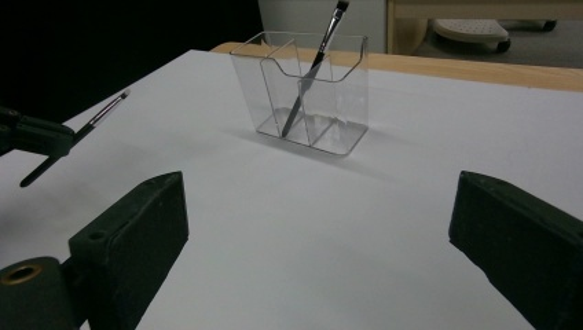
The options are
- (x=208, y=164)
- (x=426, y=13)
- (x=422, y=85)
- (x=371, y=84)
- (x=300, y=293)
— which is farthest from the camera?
(x=426, y=13)

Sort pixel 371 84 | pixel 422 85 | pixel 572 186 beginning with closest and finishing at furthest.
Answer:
pixel 572 186 < pixel 422 85 < pixel 371 84

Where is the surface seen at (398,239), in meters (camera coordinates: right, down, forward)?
(0.083, 0.057, 0.227)

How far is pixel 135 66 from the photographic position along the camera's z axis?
132.5cm

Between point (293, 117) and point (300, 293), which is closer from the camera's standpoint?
point (300, 293)

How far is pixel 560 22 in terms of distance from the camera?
1.632 metres

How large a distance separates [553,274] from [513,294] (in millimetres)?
14

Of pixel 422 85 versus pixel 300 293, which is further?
pixel 422 85

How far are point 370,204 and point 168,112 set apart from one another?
0.342 meters

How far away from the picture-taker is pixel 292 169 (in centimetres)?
30.7

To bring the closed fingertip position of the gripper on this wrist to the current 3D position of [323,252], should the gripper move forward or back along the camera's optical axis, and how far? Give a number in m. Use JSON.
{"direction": "forward", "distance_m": 0.119}

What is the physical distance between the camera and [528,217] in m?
0.070

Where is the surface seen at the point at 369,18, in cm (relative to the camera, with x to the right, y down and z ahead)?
(37.1, -68.9, 138.9)

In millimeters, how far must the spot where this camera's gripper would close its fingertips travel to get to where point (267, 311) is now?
133

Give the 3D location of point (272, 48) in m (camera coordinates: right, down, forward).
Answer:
(-0.019, -0.132, 0.335)

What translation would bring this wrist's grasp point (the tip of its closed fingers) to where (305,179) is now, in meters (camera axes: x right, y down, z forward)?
(0.007, 0.005, 0.181)

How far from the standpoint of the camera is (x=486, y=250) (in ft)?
0.273

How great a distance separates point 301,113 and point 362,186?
0.092 metres

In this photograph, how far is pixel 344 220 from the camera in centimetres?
24.9

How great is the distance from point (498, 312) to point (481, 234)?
0.450 feet

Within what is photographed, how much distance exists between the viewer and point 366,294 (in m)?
0.201

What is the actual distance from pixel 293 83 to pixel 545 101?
0.268 meters

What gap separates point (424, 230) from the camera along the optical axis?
0.750 feet

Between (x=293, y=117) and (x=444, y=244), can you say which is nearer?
(x=444, y=244)

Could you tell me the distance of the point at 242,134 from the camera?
0.373 metres

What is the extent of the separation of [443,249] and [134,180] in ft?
1.053

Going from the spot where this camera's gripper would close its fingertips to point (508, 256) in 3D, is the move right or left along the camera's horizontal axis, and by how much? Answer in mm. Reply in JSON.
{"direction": "right", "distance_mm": 47}
